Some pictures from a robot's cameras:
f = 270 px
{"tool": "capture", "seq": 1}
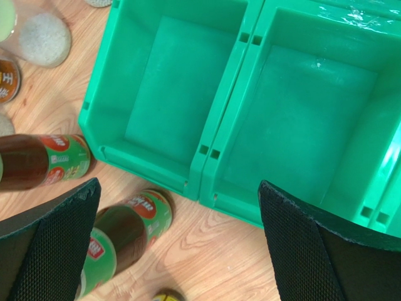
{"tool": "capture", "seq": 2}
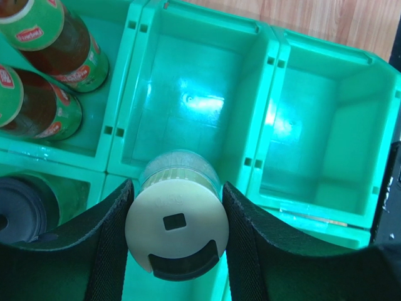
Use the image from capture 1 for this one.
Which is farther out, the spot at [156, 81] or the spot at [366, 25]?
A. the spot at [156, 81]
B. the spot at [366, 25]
A
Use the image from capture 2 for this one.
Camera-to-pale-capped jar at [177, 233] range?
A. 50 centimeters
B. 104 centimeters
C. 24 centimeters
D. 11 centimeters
D
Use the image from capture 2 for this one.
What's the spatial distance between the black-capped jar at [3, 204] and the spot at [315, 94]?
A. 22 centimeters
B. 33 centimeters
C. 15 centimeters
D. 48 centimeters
B
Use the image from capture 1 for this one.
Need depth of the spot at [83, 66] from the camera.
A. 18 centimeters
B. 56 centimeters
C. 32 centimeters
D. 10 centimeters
C
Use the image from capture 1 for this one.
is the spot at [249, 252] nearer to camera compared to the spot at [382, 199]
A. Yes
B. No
B
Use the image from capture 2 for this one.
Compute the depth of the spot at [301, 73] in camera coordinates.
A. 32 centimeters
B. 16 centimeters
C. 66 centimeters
A
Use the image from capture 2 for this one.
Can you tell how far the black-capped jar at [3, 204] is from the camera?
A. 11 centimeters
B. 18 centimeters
B
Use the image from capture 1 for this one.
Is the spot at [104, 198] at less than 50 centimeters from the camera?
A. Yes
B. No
A
